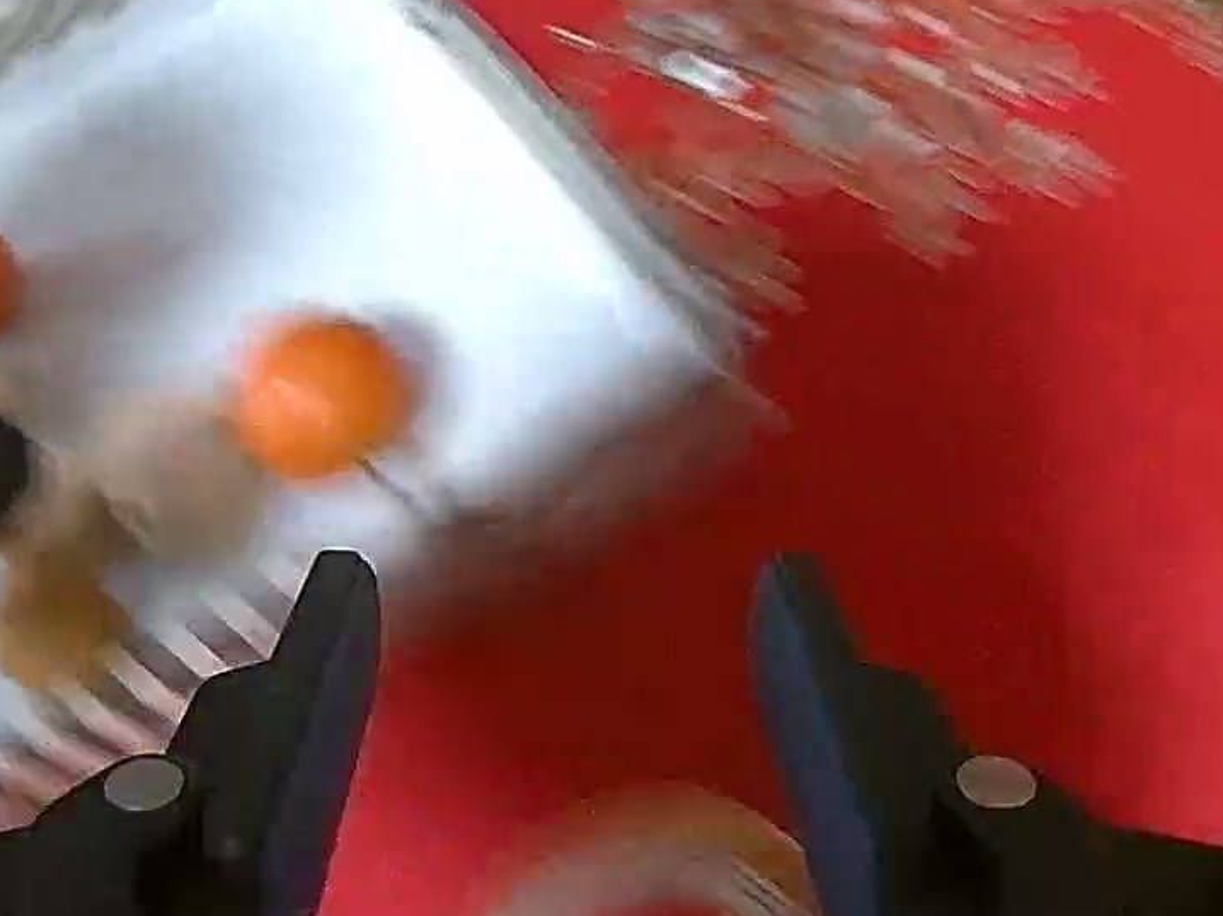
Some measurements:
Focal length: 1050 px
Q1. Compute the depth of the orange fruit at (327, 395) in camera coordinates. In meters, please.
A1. I'd say 0.178 meters.

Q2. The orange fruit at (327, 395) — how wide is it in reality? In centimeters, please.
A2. The orange fruit at (327, 395): about 3.2 centimeters.

